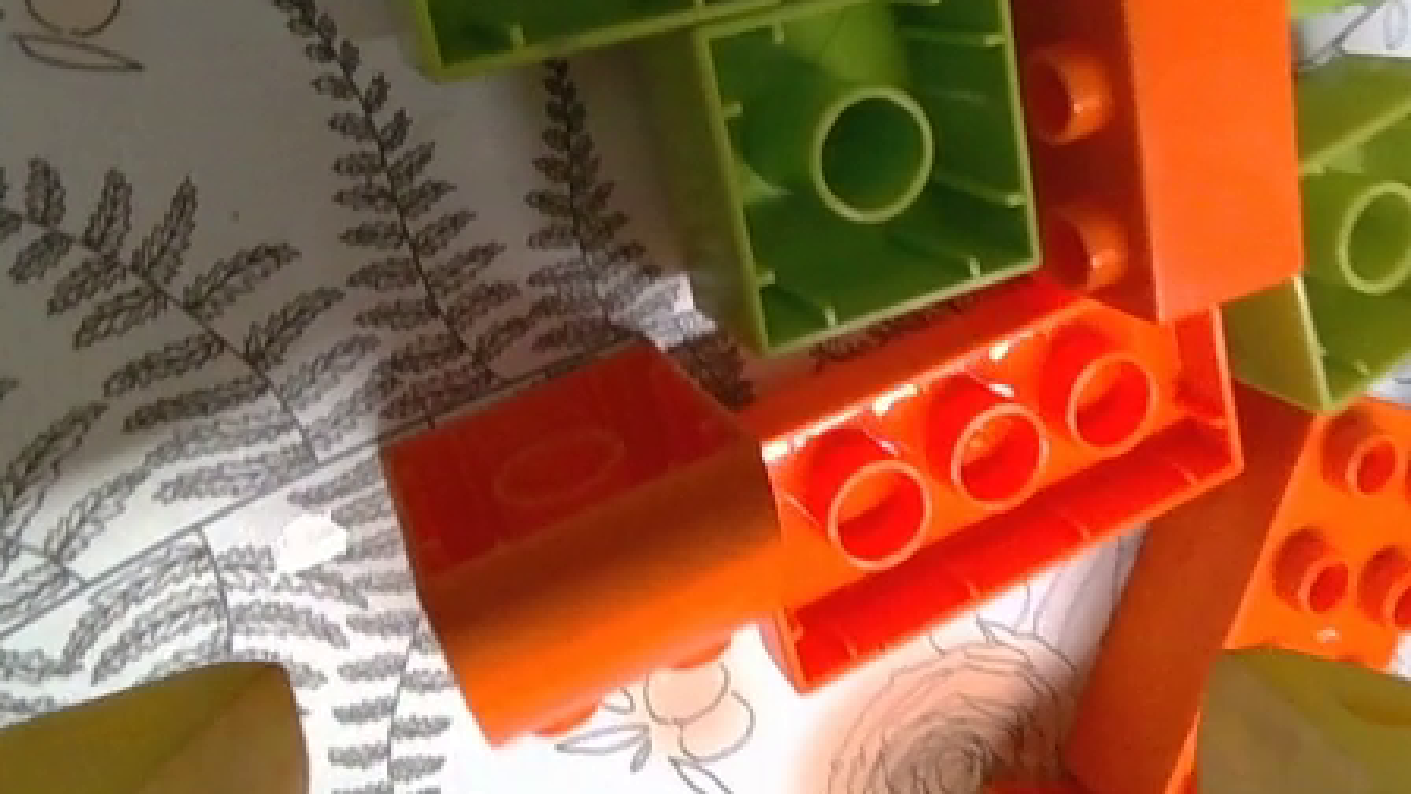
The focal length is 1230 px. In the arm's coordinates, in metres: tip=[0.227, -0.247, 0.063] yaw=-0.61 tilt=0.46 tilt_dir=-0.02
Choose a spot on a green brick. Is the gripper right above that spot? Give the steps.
Green brick: pixel (1406, 259)
Going straight down, the gripper lands at: (674, 608)
Error right in the picture ≈ 0.095 m
Error up in the picture ≈ 0.023 m
Picture right, in the arm's axes = (cos(yaw), sin(yaw)) = (cos(-0.61), sin(-0.61)) = (0.820, -0.573)
Picture up, in the arm's axes = (-sin(yaw), cos(yaw)) = (0.573, 0.820)
Move = error right × picture right + error up × picture up = 0.095 × (0.820, -0.573) + 0.023 × (0.573, 0.820) = (0.091, -0.036) m
Goal = tip + move = (0.227, -0.247) + (0.091, -0.036) = (0.318, -0.283) m
Length of the move = √(0.091² + (-0.036)²) = 0.098 m
Lined up (within 0.02 m)? 0.098 ≥ 0.02, so no
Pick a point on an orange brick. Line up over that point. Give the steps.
Orange brick: pixel (952, 461)
Going straight down, the gripper lands at: (674, 608)
Error right in the picture ≈ 0.040 m
Error up in the picture ≈ 0.002 m
Picture right, in the arm's axes = (cos(yaw), sin(yaw)) = (cos(-0.61), sin(-0.61)) = (0.820, -0.573)
Picture up, in the arm's axes = (-sin(yaw), cos(yaw)) = (0.573, 0.820)
Move = error right × picture right + error up × picture up = 0.040 × (0.820, -0.573) + 0.002 × (0.573, 0.820) = (0.034, -0.021) m
Goal = tip + move = (0.227, -0.247) + (0.034, -0.021) = (0.261, -0.268) m
Length of the move = √(0.034² + (-0.021)²) = 0.040 m
Lined up before the move (within 0.02 m)? 0.040 ≥ 0.02, so no
